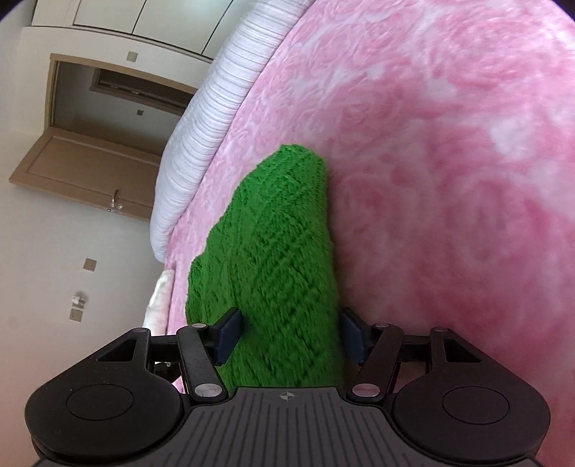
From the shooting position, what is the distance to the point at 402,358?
0.085 metres

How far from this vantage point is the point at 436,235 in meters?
0.116

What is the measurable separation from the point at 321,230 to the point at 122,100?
2.771 m

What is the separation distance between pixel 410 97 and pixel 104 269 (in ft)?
5.919

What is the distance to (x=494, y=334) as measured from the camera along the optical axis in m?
0.081

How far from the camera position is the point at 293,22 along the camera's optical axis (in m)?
0.396

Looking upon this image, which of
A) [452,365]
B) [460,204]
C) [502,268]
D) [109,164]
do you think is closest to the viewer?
[452,365]

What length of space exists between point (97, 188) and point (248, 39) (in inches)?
63.06

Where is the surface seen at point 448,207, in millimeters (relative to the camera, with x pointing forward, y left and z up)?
(110, -77, 21)

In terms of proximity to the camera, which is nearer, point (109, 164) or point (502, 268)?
point (502, 268)

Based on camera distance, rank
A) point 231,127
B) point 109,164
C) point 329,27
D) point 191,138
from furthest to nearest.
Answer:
point 109,164, point 191,138, point 231,127, point 329,27

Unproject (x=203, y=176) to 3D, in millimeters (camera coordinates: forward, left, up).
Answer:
(691, 227, 204)

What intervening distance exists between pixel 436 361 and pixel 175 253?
2.798 feet

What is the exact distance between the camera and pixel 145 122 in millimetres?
2162

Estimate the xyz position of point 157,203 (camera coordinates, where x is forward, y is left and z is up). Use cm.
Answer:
(86.1, 45.7, 16.8)

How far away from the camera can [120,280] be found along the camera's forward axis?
4.793 ft

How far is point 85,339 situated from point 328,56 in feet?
5.729

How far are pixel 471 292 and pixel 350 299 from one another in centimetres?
7.7

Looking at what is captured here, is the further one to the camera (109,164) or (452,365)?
(109,164)

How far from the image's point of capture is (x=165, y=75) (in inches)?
57.63

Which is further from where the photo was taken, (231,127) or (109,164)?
(109,164)

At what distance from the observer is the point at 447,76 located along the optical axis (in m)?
0.114

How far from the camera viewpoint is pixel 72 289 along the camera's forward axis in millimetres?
1253
